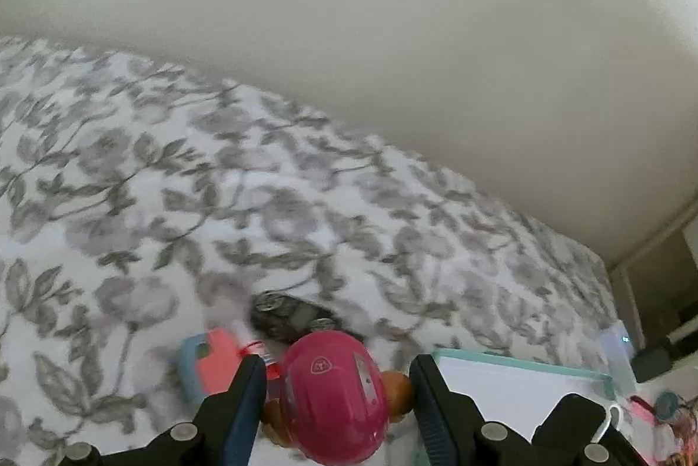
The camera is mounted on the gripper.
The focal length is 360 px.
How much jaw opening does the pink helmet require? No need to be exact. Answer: 3 centimetres
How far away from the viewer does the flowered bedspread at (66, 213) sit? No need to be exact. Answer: 26 centimetres
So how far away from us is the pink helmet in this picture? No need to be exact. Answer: 9 centimetres
